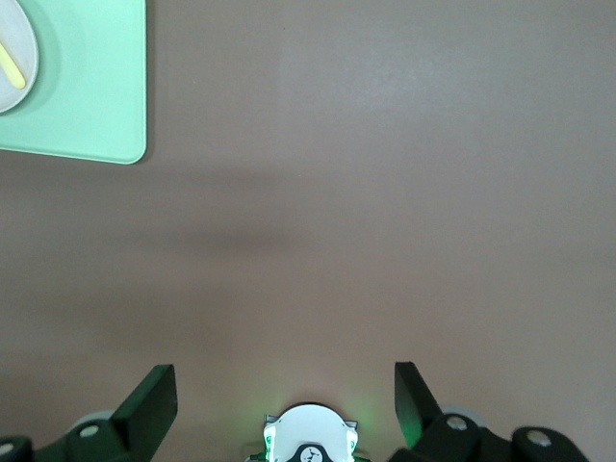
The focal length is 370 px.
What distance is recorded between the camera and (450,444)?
9.5 cm

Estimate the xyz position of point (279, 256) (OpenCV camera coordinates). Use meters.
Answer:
(-0.053, 0.041, 0.640)

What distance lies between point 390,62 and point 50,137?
0.541 m

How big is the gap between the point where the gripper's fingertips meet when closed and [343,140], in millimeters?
467

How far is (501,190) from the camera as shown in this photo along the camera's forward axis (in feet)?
1.958

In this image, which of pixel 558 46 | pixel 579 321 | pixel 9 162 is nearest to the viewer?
pixel 558 46

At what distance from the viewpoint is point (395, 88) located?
0.555 m

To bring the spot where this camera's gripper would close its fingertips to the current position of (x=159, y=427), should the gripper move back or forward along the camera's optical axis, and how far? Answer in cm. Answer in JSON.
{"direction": "back", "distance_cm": 3.2}

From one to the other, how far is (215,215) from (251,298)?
0.163 meters

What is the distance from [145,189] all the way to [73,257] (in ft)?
0.623

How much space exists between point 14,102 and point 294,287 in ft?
1.722

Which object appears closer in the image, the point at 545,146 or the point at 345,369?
the point at 545,146

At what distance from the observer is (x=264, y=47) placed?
21.35 inches

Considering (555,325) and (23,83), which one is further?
(555,325)

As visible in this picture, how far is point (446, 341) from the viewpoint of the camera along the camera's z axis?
2.237 ft

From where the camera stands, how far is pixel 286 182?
602 millimetres

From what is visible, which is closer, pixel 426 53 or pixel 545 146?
pixel 426 53

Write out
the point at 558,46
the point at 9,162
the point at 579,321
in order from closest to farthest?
the point at 558,46 → the point at 9,162 → the point at 579,321

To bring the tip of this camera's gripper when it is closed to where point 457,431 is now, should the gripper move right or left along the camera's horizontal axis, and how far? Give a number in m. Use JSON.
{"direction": "right", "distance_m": 0.051}

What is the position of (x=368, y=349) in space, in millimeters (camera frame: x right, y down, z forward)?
(107, 218, 692)

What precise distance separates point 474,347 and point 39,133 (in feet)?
2.714

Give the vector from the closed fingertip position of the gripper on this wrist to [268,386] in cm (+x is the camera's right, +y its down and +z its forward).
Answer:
(-7.2, 24.0, 55.8)

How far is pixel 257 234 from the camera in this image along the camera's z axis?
0.629 m

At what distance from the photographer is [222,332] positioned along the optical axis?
687 mm

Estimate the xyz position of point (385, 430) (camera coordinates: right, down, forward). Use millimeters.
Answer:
(152, 401, 747)

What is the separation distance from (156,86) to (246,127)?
5.85 inches

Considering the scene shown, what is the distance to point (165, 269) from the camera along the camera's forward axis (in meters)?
0.652
